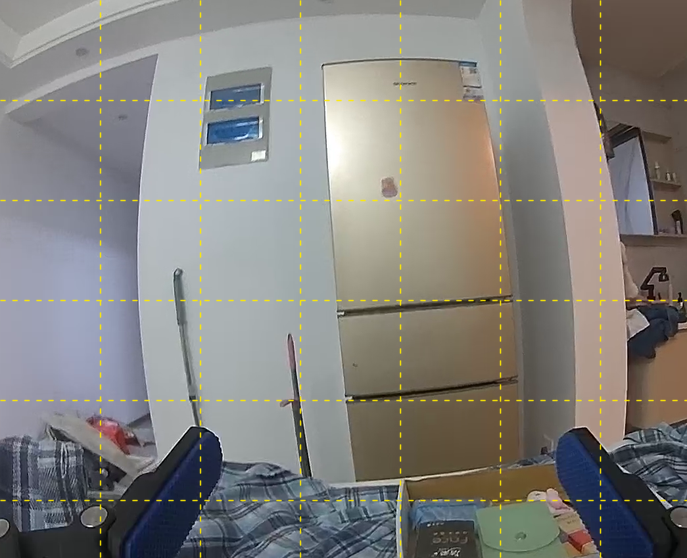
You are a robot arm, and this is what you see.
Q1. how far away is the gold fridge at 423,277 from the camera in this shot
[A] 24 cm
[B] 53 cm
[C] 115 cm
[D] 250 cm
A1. C

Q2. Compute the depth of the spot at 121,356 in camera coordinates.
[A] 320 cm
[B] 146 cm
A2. A

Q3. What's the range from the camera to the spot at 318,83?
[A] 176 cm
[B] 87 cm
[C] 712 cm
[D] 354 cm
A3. A

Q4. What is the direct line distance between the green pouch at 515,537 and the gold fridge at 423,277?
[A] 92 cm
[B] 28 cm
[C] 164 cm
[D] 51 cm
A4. A

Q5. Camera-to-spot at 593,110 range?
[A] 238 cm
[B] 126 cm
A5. B

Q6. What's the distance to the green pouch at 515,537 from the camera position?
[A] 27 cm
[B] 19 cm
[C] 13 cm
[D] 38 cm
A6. A

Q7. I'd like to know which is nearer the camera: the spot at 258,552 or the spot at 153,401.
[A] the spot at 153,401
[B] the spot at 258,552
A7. B

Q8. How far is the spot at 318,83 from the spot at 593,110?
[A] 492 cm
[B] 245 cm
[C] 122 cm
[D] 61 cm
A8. C

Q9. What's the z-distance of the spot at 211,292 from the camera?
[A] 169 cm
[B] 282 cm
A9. A

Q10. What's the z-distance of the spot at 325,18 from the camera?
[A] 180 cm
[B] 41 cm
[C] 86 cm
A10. A

